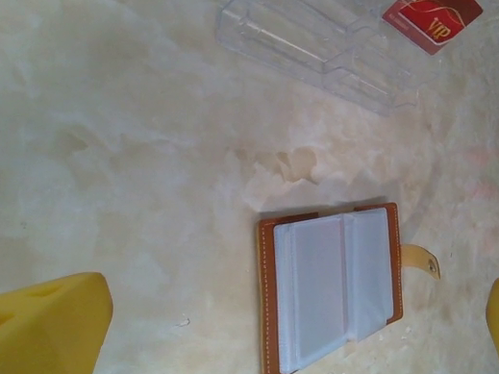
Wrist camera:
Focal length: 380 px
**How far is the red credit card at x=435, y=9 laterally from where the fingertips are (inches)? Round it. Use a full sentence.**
The TCP must translate sideways to align with the red credit card at x=435, y=9, by 4 inches to the right.

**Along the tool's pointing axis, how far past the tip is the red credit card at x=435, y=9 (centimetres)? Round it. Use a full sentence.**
Measured along the approach axis, the fingertips are short of the red credit card at x=435, y=9 by 25 centimetres.

